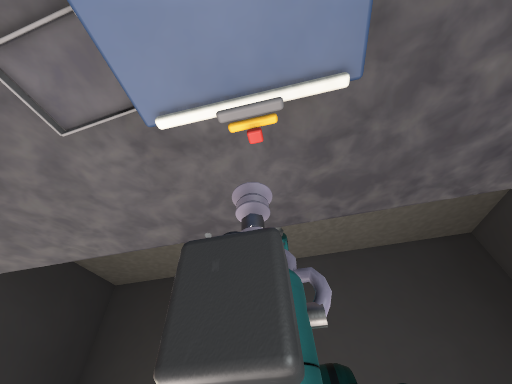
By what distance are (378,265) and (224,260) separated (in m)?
2.19

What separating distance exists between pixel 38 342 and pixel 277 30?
238.3cm

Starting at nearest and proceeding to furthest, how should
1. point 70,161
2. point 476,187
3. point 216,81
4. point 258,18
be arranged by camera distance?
point 258,18
point 216,81
point 70,161
point 476,187

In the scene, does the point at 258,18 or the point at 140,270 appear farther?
the point at 140,270

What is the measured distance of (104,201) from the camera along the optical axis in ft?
1.08

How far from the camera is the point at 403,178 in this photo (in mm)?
331

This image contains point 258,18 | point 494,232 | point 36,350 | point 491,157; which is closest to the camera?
point 258,18

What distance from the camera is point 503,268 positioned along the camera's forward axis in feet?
5.50

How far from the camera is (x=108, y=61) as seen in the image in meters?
0.15

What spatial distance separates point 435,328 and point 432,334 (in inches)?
1.96

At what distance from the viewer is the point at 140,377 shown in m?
1.69

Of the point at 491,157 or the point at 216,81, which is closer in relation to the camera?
the point at 216,81

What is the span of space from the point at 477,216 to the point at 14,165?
2.53 metres

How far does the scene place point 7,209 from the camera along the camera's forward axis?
332 mm

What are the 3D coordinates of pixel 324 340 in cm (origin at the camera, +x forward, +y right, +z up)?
(161.3, 50.1, -108.6)

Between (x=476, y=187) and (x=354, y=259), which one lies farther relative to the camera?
(x=354, y=259)

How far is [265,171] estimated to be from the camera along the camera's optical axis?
306mm

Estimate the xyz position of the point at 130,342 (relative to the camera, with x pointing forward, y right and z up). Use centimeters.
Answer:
(188.1, -107.0, -128.4)

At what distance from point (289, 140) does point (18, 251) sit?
0.54 metres

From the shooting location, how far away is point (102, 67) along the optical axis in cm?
19.8

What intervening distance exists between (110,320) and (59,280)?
0.61 meters

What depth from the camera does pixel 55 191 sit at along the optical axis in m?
0.31

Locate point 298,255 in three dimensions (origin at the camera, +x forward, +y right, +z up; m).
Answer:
(2.042, 0.394, -0.588)
